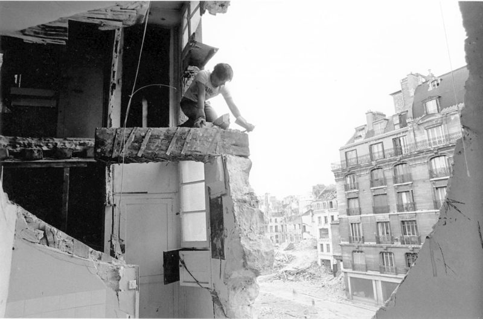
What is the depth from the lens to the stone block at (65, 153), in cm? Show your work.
Edges: (55, 153), (72, 153)
True span across the line of sight ≈ 20.7 cm
Span in the image = 72 - 55 = 17 px
Focal length ≈ 270 px
Depth = focal length × true span / span in the image = 270 × 20.7 / 17 = 328.8 cm
